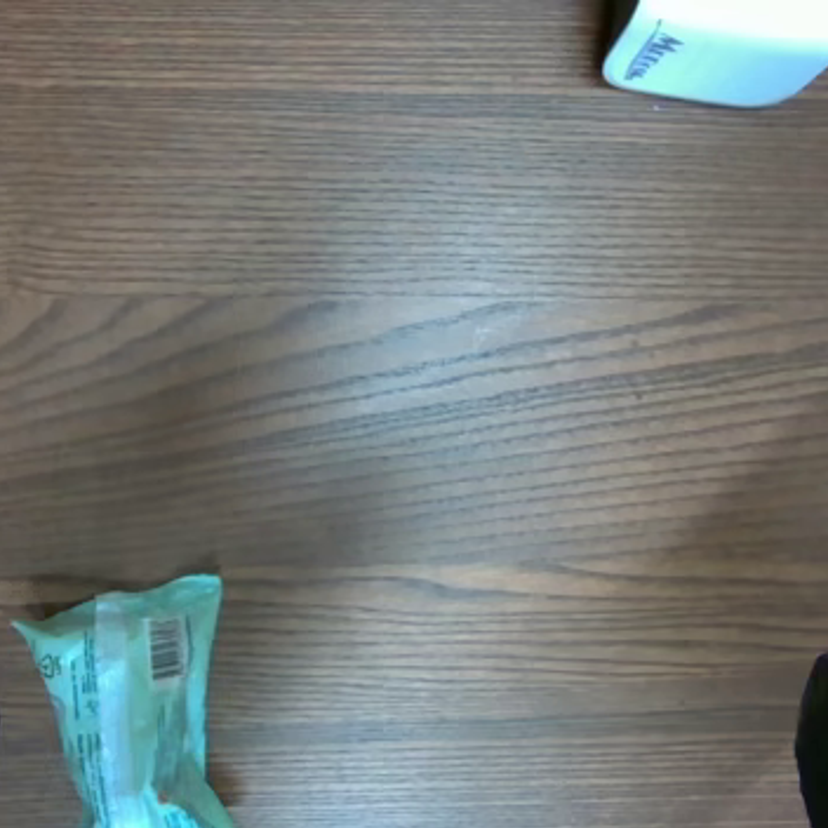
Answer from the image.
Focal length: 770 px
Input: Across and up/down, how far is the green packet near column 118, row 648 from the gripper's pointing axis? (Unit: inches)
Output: You'd move 4.3 in left and 5.7 in down.
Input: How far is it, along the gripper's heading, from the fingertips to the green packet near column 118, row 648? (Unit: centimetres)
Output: Close to 16.6 cm.
